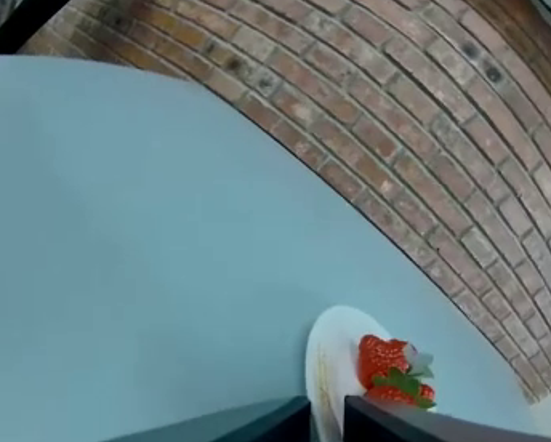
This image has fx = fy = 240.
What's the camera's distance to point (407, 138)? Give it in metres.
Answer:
0.471 m
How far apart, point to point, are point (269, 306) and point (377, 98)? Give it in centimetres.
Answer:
50.0 cm
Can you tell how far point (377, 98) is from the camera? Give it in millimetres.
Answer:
478 mm
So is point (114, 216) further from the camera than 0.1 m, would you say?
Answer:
Yes
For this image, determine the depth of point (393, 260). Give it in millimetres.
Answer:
425 mm
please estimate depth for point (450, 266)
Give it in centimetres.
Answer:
48.5 cm
